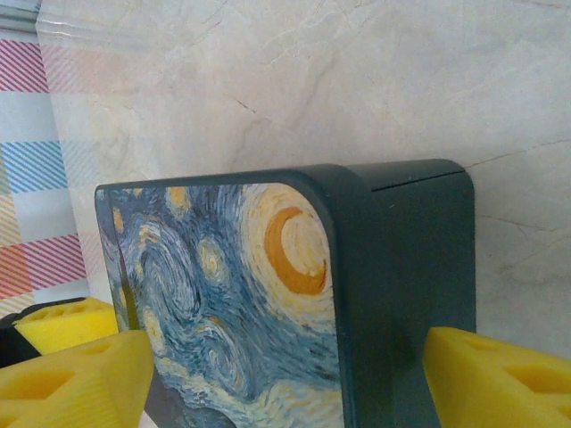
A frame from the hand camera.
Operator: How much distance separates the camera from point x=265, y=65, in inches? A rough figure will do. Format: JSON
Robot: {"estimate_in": 7}
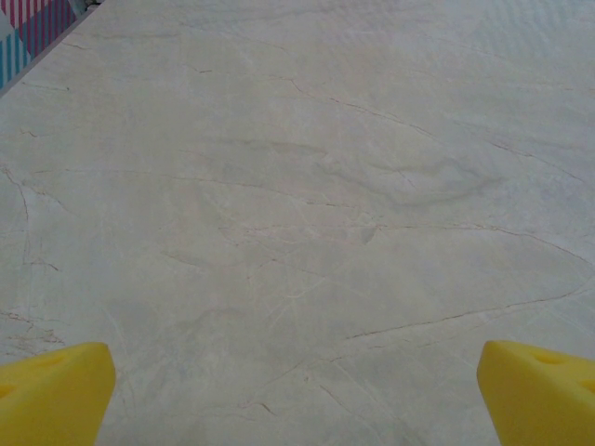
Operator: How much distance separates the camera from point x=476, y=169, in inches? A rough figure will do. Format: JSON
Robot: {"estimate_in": 8}
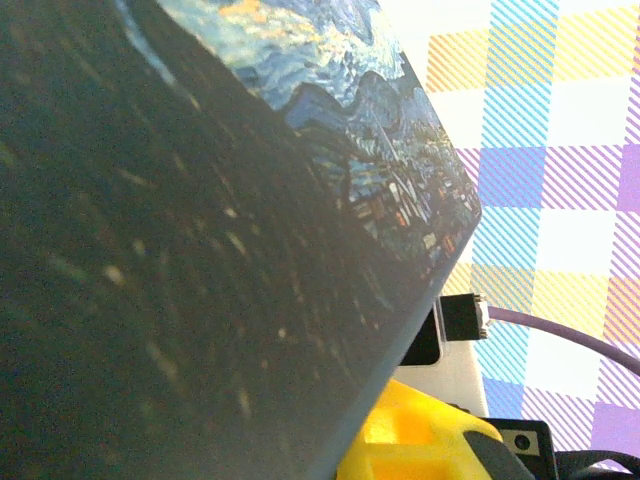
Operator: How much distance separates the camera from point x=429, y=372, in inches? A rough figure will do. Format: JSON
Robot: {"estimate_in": 8}
